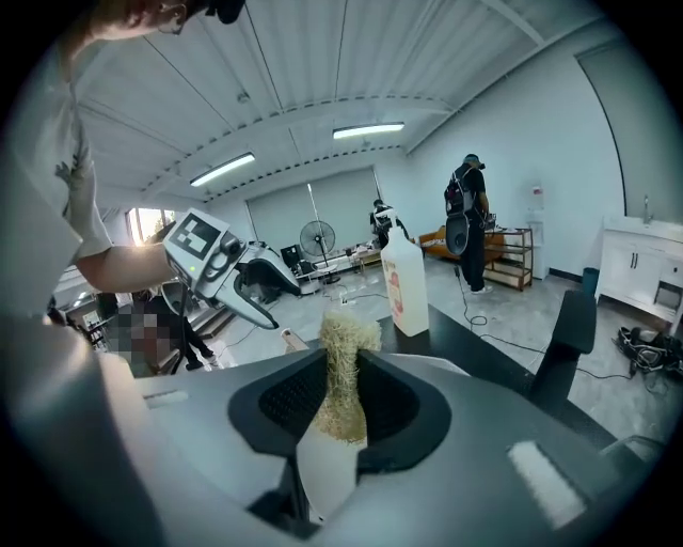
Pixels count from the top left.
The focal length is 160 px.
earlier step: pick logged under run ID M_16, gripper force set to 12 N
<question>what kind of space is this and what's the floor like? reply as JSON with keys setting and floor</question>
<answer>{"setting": "indoor workspace", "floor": "shiny grey"}</answer>
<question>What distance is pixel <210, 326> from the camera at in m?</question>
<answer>2.48</answer>
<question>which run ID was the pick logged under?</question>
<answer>M_16</answer>
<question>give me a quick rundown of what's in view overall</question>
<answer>A wrist or gripper camera looks out over a bright room, with dark jaws in front around a pale bristly brush-like item and a translucent white bottle just behind it. Someone is close by on the left near a handheld device with a patterned marker on it. Further back there's a person in dark clothes and a cap, a standing fan, and a white sink cabinet on the right.</answer>
